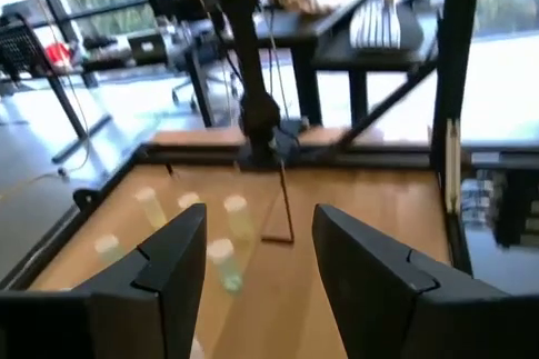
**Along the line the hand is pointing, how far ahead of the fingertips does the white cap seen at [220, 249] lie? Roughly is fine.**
0.22 m from the fingertips.

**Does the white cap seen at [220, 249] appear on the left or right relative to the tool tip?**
I'm going with left.

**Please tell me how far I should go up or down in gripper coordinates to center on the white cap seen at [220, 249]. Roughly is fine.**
It's 0.16 m down in the gripper's frame.

